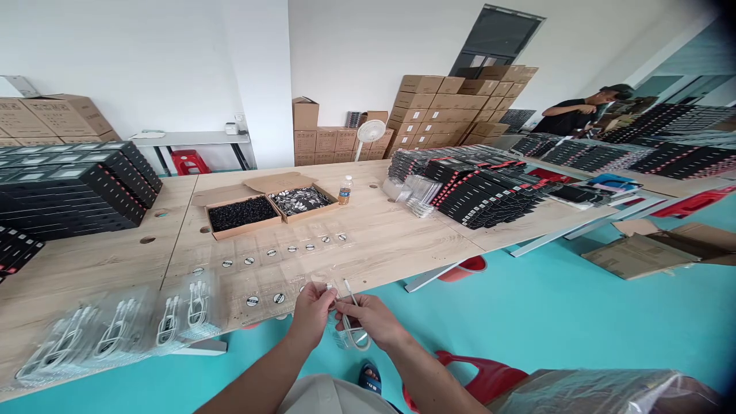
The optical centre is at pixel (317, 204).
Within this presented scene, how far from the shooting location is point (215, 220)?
0.85 m

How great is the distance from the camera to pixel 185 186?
1.17 meters

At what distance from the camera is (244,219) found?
84.5 centimetres

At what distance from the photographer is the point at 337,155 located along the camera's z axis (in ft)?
9.14

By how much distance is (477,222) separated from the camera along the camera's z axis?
34.43 inches

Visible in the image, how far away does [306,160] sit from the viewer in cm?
271.2

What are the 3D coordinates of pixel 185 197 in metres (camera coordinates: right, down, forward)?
(-0.763, -0.051, 1.063)

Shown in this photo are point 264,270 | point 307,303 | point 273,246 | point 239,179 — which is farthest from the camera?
point 239,179

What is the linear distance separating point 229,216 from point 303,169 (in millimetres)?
721

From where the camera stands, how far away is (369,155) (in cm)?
310.2

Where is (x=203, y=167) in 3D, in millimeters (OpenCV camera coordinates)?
(-1540, -650, 2478)

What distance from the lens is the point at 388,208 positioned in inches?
40.06

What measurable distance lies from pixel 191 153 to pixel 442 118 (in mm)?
3750

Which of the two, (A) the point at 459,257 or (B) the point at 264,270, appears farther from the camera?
(A) the point at 459,257

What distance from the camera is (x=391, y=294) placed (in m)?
1.28

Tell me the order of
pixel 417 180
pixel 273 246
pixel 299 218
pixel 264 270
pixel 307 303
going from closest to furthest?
pixel 307 303 < pixel 264 270 < pixel 273 246 < pixel 299 218 < pixel 417 180

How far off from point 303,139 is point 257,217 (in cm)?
193.1

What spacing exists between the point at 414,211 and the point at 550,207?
3.003 ft

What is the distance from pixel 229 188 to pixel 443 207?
122.2cm

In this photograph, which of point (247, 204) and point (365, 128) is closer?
point (247, 204)

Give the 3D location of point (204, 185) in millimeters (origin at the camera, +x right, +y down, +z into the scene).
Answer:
(-713, -155, 1156)

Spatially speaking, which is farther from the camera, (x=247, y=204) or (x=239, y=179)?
(x=239, y=179)

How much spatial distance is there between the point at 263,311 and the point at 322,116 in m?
2.80
